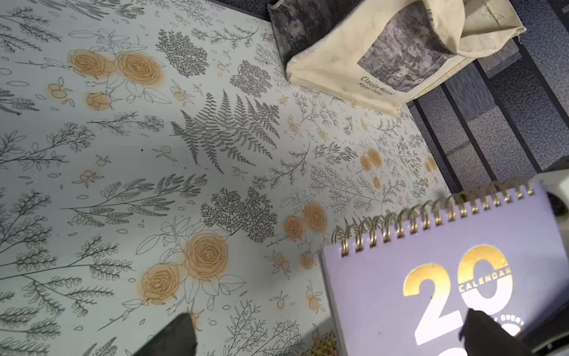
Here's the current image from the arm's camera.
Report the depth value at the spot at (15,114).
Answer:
24.2 cm.
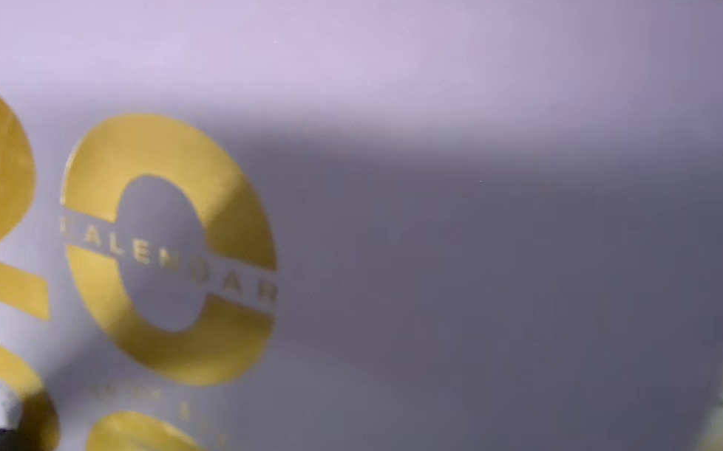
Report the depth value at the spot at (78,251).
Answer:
7.2 cm.
